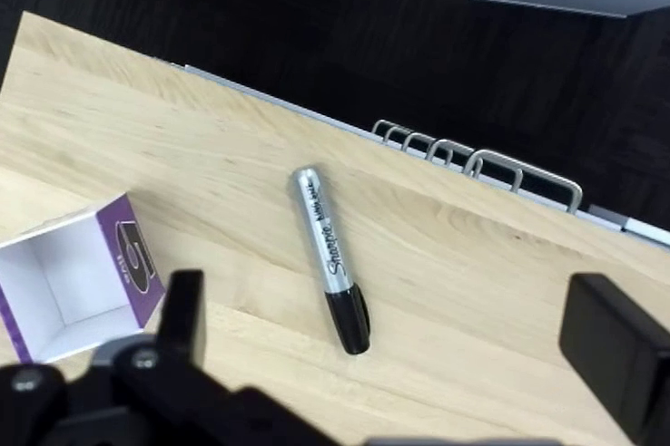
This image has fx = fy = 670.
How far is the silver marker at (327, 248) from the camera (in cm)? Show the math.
Actual size: about 13.9 cm
Endpoints: (300, 169), (363, 353)
Apparent size = sqrt((363 - 300)^2 + (353 - 169)^2) = 194 px
Depth = focal length * actual size / apparent size = 670 * 13.9 / 194 = 48.0 cm
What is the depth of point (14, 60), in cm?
46.2
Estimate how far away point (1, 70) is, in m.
1.340
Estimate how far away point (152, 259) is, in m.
0.485
